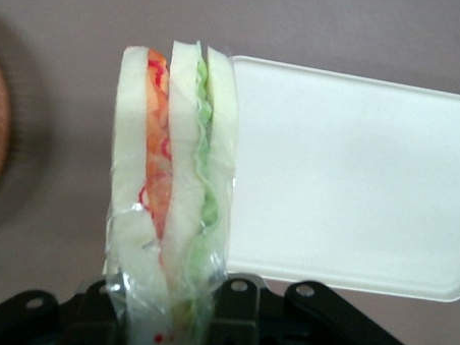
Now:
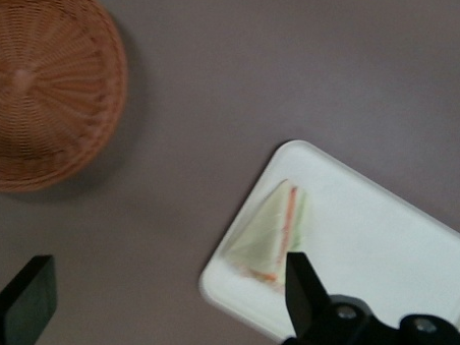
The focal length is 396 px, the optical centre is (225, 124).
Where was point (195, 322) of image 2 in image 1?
hidden
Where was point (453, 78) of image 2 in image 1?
out of view
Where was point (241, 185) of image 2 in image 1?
hidden
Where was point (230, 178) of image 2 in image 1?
hidden
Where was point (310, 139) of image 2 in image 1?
[248, 51]
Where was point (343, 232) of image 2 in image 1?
[324, 142]
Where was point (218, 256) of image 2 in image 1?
hidden
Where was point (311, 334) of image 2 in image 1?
on the gripper
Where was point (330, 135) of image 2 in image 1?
[268, 38]
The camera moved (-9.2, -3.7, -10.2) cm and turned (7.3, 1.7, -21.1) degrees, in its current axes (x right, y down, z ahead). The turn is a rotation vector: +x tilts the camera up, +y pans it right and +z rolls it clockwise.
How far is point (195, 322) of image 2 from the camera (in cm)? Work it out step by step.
Same point in image 1: hidden, so can't triangulate
Depth: about 56.9 cm
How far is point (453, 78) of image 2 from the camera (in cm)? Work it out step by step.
Same point in image 1: out of view, so can't triangulate
Depth: about 57.6 cm
